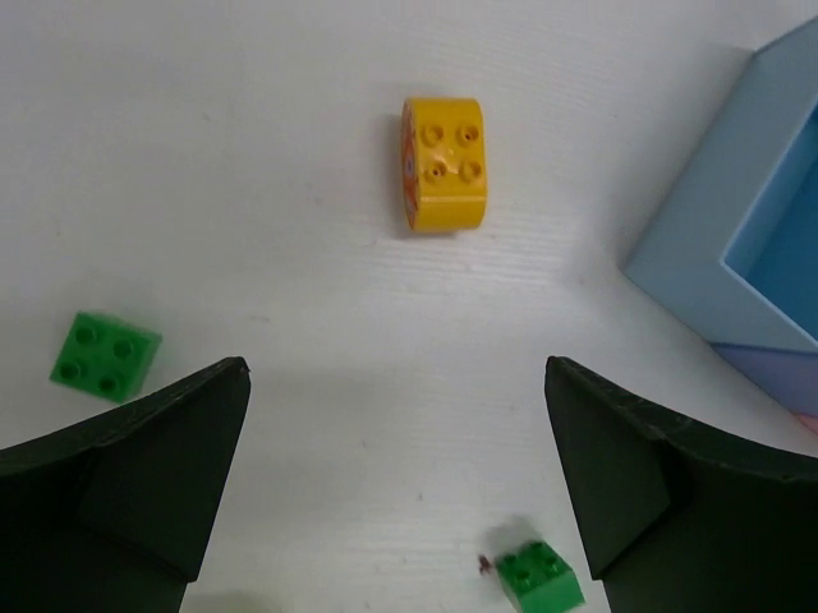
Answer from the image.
Scanning upward from the bottom edge of the image, which of the yellow-orange lego at (441, 128) or the dark green brick at (106, 356) do you hit first? -> the dark green brick
Keeping the yellow-orange lego at (441, 128) visible while masking the dark green brick at (106, 356), from which side of the image should a card slide in: right or left? -> left
If the image were rotated 180 degrees in its own plane, which side of the dark green brick at (106, 356) would the yellow-orange lego at (441, 128) be on, right or left? -> left
